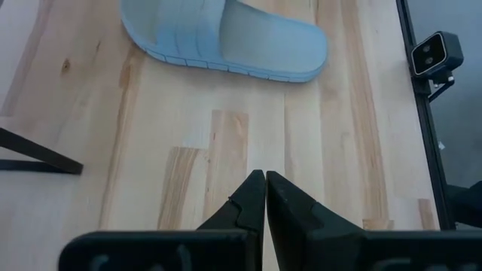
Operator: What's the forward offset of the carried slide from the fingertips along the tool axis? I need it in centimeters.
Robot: 18.5
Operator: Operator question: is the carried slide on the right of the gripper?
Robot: no
